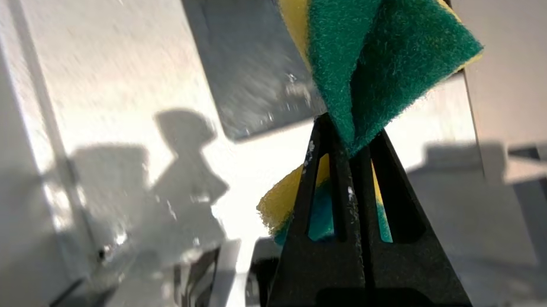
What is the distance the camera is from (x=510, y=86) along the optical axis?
1.511 feet

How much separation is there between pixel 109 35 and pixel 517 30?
0.492m

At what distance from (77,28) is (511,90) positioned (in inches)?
19.45

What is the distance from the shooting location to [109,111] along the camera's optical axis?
362 mm

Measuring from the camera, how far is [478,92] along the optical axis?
449mm

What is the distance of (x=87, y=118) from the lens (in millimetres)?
357

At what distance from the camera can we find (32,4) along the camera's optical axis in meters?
0.356

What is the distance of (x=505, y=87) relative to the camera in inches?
18.06

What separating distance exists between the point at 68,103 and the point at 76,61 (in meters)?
0.039

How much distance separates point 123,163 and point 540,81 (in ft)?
1.685

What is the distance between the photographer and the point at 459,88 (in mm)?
449

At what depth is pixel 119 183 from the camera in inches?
14.36

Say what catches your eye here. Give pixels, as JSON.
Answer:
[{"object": "yellow-and-green sponge", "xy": [374, 45]}]

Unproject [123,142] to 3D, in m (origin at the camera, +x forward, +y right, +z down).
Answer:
(0.362, -0.134, -0.010)

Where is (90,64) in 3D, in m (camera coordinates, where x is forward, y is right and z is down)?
(0.362, -0.165, -0.082)
